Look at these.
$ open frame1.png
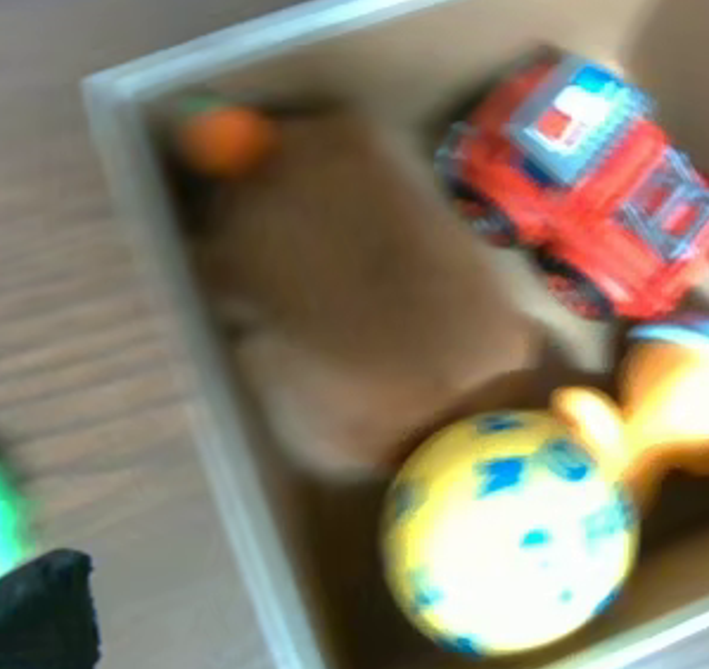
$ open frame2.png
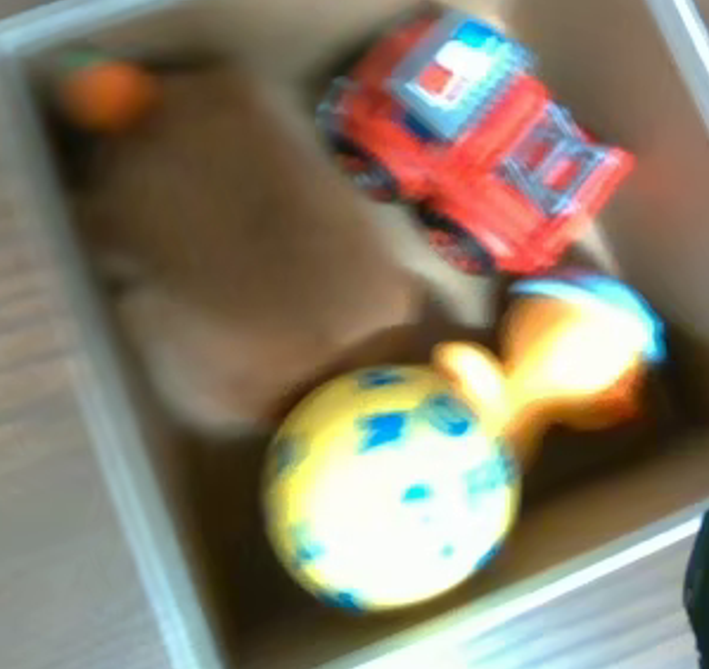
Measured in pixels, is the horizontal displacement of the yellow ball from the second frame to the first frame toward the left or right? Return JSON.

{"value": "right"}

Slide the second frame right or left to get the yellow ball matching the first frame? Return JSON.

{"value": "right"}

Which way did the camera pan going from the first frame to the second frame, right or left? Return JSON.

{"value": "right"}

